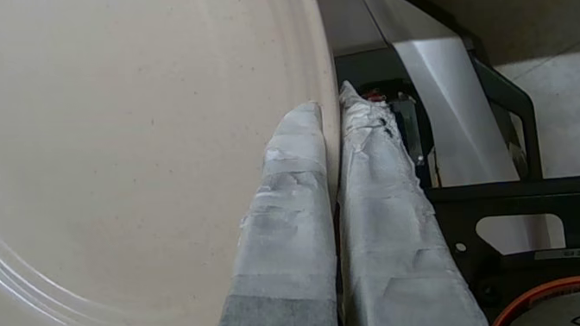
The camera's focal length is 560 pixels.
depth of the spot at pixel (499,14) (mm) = 973
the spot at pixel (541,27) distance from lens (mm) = 951
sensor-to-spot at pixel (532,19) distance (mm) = 953
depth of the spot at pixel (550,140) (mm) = 1008
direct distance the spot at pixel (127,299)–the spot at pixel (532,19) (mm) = 932
